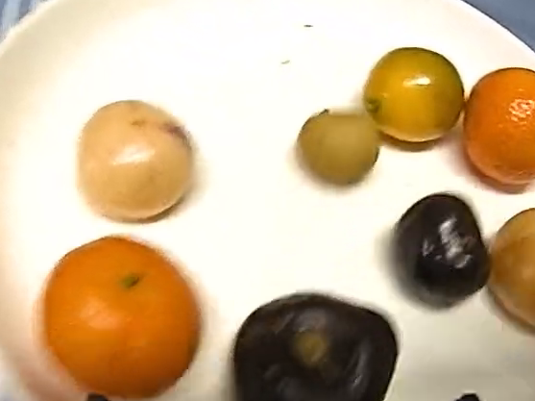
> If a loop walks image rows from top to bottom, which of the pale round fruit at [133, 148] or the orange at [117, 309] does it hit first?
the pale round fruit
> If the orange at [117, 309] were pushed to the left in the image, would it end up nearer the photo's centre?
no
